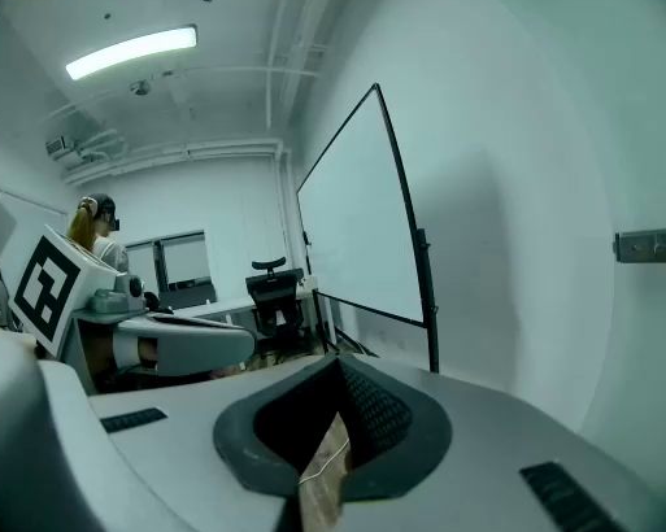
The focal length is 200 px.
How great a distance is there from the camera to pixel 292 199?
9.291 feet

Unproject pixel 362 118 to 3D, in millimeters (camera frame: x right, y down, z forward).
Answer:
(120, -596, 668)

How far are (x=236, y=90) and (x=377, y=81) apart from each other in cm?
230.6

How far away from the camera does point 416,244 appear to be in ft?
1.901

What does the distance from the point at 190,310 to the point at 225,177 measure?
6.411 feet

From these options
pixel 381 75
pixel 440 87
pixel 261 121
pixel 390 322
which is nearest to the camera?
pixel 440 87

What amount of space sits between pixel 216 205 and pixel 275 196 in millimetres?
897

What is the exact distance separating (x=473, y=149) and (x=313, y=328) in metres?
2.901

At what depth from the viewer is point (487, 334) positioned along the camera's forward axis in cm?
73.3

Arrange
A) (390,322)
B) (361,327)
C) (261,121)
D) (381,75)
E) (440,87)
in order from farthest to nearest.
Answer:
(261,121) > (361,327) > (390,322) > (381,75) > (440,87)

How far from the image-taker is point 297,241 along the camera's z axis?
285.7cm

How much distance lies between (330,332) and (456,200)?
2183 mm

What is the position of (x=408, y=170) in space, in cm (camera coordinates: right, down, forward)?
(42.9, -54.1, 99.9)

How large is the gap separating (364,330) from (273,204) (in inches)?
86.06

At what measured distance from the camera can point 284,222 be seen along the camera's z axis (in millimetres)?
2836

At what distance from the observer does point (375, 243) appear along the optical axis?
2.569ft

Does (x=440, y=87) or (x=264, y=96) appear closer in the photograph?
(x=440, y=87)

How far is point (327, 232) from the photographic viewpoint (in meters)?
1.201

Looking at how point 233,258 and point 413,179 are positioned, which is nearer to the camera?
point 413,179

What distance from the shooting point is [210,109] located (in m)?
2.207

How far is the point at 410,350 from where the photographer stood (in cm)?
130.8

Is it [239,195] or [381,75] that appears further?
[239,195]

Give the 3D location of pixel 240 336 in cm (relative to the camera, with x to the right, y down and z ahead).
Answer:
(-7.3, 5.7, 14.4)
